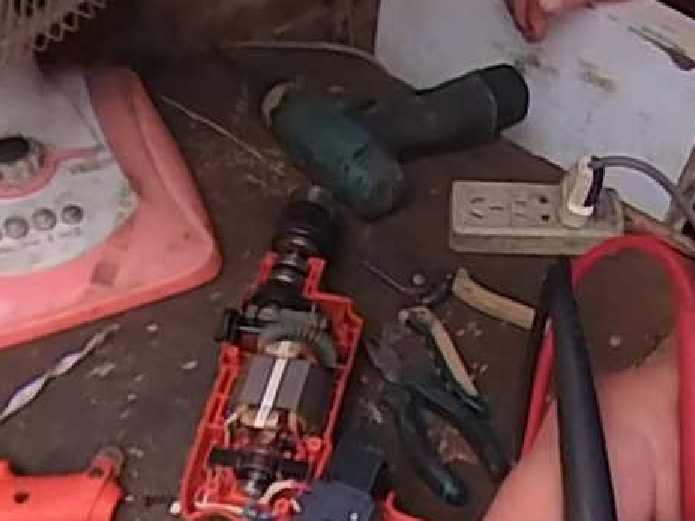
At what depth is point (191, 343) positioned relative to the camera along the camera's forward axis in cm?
65.2

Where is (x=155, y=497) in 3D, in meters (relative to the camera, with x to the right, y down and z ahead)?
(-0.115, 0.143, 0.573)

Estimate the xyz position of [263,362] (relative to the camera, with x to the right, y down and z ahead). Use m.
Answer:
(-0.051, 0.062, 0.570)

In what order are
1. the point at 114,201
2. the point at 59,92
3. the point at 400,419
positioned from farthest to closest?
the point at 59,92 → the point at 114,201 → the point at 400,419

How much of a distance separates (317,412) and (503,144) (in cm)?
33.0

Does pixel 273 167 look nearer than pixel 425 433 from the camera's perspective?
No

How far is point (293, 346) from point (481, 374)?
141 millimetres

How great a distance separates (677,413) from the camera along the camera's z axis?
189mm

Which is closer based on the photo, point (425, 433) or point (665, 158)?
point (425, 433)

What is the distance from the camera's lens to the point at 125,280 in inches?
26.08

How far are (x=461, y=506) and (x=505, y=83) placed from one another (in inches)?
14.69

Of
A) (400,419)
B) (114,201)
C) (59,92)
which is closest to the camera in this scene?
(400,419)

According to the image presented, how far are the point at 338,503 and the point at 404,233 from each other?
268 millimetres

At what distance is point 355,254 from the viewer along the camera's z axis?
0.699 metres

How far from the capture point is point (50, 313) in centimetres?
64.5

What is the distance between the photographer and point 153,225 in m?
0.679

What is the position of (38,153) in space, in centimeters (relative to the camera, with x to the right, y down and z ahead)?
(-21.7, -7.5, 67.3)

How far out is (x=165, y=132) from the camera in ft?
2.528

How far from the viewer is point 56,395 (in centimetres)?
61.6

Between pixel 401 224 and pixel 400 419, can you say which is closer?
pixel 400 419

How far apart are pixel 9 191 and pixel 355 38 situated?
0.655 metres

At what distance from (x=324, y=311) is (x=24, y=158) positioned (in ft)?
0.782

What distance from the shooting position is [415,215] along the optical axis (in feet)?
2.415
